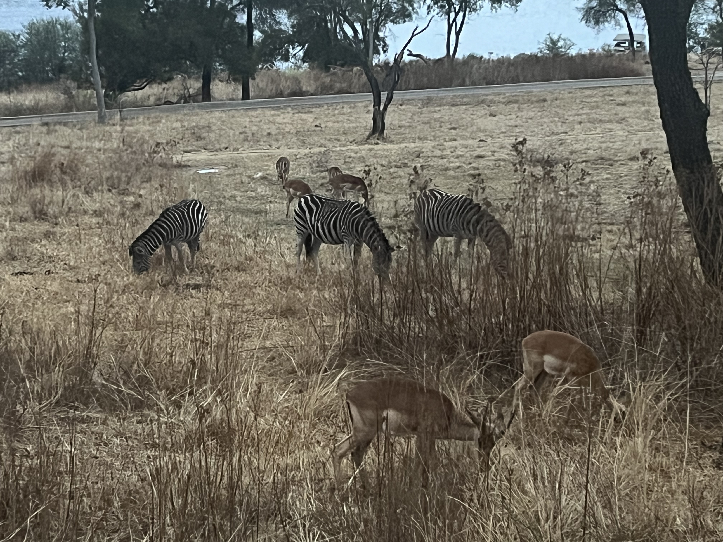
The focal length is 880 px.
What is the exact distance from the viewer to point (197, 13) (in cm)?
4381

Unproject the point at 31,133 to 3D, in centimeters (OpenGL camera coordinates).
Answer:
(-909, 379, -2431)

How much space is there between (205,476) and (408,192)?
10.7m

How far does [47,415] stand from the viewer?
198 inches

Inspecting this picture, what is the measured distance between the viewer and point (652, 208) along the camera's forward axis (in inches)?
223

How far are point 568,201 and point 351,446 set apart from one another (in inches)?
119

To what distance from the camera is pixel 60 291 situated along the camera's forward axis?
28.2ft

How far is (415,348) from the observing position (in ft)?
18.8

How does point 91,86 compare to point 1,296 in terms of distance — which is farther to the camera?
point 91,86

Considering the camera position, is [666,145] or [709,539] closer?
[709,539]

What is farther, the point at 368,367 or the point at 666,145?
the point at 666,145

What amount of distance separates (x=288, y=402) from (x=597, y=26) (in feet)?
203

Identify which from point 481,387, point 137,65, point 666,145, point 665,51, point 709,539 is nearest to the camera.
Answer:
point 709,539

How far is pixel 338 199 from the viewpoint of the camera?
12.5 metres

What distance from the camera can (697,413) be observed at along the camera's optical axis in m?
5.05

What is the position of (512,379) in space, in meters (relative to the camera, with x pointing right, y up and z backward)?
(0.95, -0.68, -5.58)

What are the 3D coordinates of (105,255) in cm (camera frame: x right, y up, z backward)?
(-306, 19, -1054)

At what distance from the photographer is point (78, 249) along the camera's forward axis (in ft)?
35.6

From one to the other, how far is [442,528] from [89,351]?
3.05 metres

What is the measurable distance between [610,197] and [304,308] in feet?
21.9

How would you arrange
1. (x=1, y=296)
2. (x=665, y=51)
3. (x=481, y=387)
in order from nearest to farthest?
1. (x=481, y=387)
2. (x=665, y=51)
3. (x=1, y=296)

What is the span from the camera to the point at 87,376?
5.53 metres

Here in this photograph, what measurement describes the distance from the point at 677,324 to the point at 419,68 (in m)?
33.3
